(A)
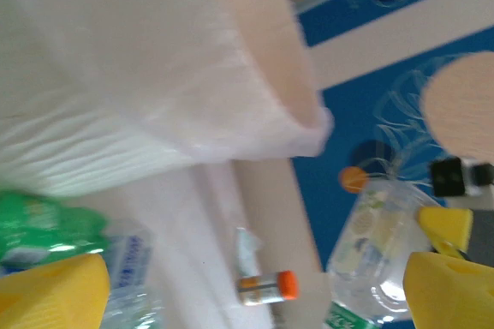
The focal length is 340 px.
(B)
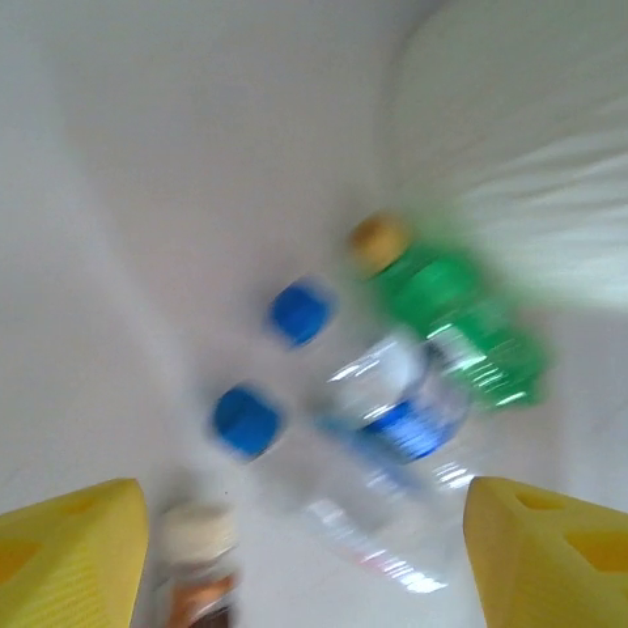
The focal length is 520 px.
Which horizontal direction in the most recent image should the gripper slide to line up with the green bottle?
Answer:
right
